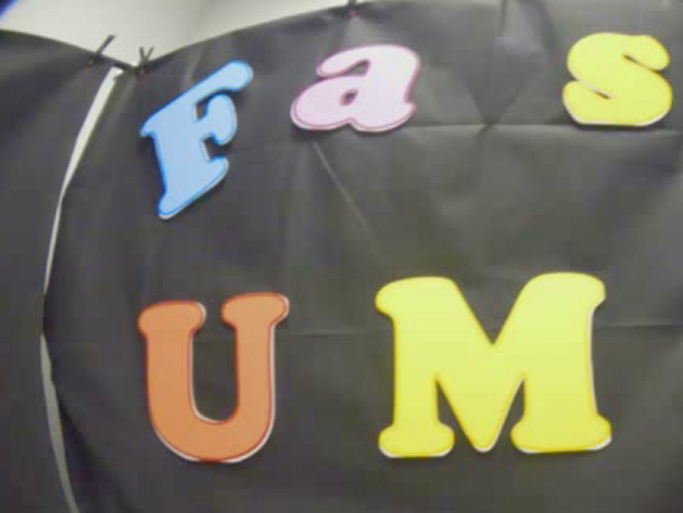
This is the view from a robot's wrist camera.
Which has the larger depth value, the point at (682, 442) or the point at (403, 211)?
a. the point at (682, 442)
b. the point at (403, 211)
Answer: b
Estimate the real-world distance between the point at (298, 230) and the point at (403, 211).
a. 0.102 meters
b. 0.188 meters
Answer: b
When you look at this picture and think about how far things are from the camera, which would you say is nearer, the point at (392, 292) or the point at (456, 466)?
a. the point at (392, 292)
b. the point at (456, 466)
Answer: b
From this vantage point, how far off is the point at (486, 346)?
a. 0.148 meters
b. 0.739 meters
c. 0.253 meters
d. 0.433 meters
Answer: b
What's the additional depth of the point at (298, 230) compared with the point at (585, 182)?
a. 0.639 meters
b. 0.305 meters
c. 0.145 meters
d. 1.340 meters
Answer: c
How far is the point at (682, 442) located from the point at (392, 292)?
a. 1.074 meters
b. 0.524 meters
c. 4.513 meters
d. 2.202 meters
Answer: b
